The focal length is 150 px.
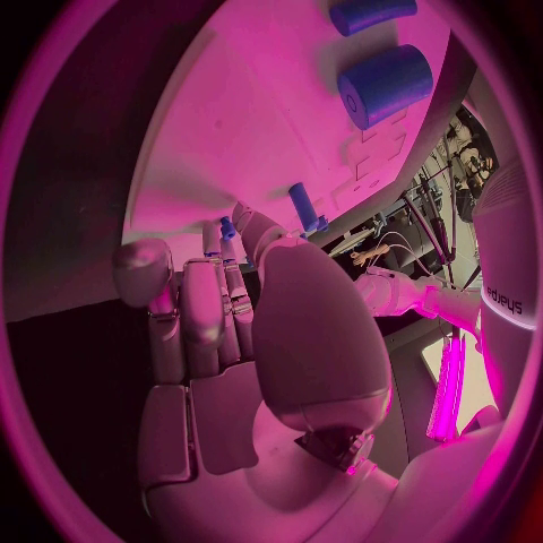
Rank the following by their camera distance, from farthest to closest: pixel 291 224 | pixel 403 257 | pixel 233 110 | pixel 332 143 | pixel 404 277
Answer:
pixel 403 257 > pixel 404 277 > pixel 291 224 > pixel 332 143 > pixel 233 110

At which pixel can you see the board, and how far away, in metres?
[261,126], 0.079 metres

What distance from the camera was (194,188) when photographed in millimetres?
97

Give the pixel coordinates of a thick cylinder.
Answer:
(384, 85)

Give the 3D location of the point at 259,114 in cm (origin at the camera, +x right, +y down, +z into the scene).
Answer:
(-0.4, -7.3, 7.2)

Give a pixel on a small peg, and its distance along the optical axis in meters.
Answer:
(303, 206), 0.134 meters

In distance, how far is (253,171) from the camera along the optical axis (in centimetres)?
11.3

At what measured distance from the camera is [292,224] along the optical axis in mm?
266

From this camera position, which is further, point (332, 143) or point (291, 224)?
point (291, 224)

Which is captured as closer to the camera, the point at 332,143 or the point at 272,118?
the point at 272,118

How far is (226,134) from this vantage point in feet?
0.24

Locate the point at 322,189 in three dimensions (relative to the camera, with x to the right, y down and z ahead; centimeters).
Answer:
(7.8, -9.1, 19.3)

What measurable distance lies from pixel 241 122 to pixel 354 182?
0.20 m

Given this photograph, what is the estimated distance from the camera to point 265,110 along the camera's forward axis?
7.0 centimetres

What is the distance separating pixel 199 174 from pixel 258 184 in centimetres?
5.8

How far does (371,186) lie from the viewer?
0.24m

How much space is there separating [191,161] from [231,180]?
3.8 cm

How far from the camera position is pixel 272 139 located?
0.09 meters

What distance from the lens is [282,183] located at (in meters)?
0.15

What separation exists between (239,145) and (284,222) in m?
0.16
